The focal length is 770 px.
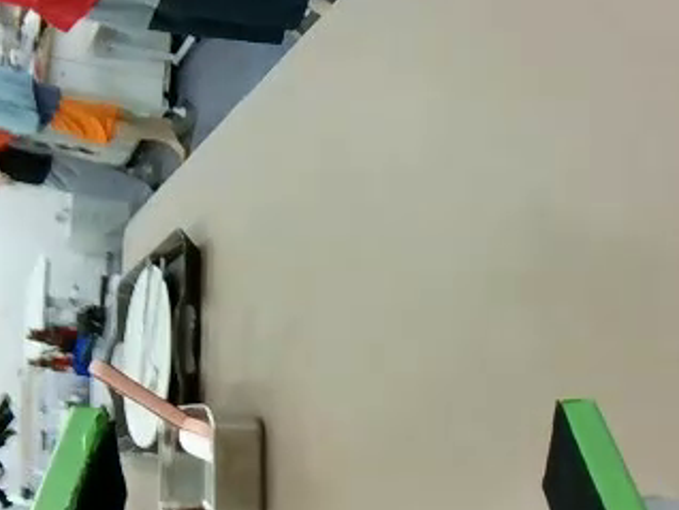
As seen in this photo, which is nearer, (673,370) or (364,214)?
(673,370)

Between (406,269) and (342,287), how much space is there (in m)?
0.10

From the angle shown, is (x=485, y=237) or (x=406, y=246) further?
(x=406, y=246)

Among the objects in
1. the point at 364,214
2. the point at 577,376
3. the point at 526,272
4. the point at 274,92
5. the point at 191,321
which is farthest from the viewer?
the point at 191,321

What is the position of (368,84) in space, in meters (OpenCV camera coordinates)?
(0.023, -0.139, 0.620)

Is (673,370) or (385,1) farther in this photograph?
(385,1)

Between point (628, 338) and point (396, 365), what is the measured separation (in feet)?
0.69

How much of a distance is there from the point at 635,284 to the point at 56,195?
5.34m

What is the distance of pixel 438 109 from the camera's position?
526 mm

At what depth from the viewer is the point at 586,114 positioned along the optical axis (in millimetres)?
400

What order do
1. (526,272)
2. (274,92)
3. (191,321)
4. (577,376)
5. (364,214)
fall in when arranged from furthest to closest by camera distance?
(191,321)
(274,92)
(364,214)
(526,272)
(577,376)

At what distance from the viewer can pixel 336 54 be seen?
679 mm

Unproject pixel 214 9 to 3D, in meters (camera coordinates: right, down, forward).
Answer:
(-0.467, -0.907, 2.751)

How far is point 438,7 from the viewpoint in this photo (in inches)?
21.15

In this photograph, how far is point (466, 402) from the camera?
1.537 feet

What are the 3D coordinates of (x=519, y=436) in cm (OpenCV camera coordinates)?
(10.2, 10.3, 42.3)

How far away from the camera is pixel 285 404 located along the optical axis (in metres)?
0.70

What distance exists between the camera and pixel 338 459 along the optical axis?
60.2cm

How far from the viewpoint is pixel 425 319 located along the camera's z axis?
20.33 inches

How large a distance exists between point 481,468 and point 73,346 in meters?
2.52

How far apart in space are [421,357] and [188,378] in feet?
1.61

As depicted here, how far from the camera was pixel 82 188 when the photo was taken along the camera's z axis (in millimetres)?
5107

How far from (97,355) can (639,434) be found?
2.30m
